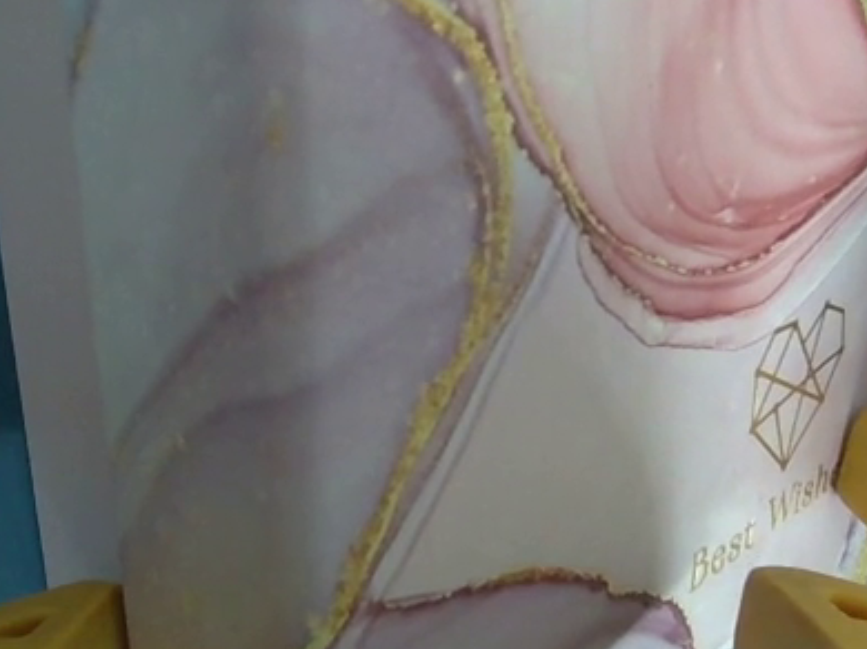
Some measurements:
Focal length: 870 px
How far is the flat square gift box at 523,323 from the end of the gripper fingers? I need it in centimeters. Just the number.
4.2

